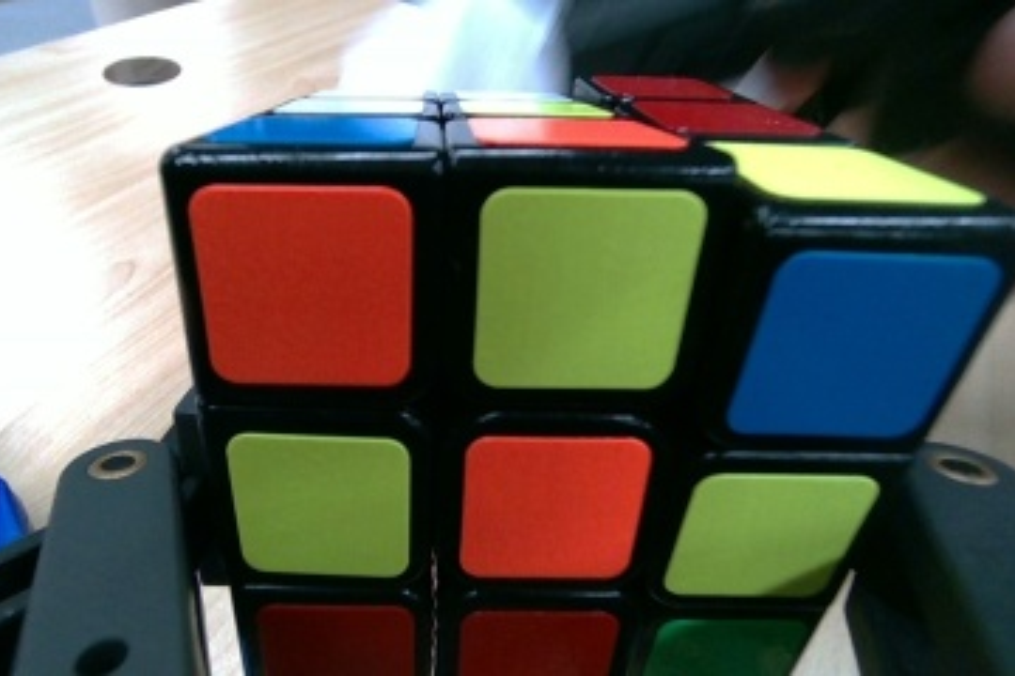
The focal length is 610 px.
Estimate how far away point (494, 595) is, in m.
0.072
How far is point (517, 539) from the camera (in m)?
0.068
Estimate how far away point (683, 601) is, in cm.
7.0
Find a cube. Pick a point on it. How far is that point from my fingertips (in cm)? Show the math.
Where the fingertips would meet: pixel (482, 349), depth ≈ 11.2 cm
Cube: pixel (579, 350), depth ≈ 5.8 cm
Forward = object depth − fingertip depth = 5.8 − 11.2 = -5.4 cm
Right of the fingertips ≈ 0.4 cm
Down from the fingertips ≈ -0.1 cm
Distance = √(forward² + right² + down²) = √((-5.4)² + 0.4² + (-0.1)²) = 5.4 cm
